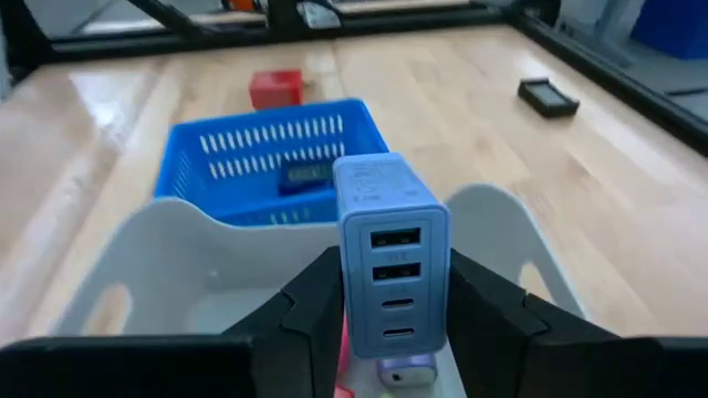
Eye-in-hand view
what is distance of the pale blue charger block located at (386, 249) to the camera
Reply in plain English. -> From where the picture was taken, the pale blue charger block located at (386, 249) is about 8.4 centimeters away.
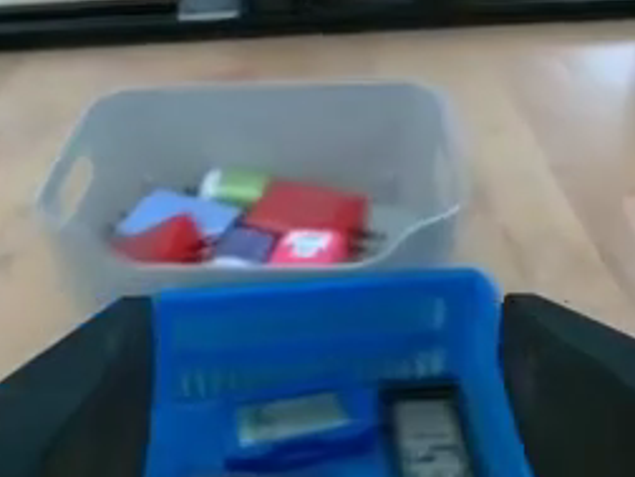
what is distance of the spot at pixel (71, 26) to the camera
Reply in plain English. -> From where the picture was taken, the spot at pixel (71, 26) is about 71.1 centimeters away.
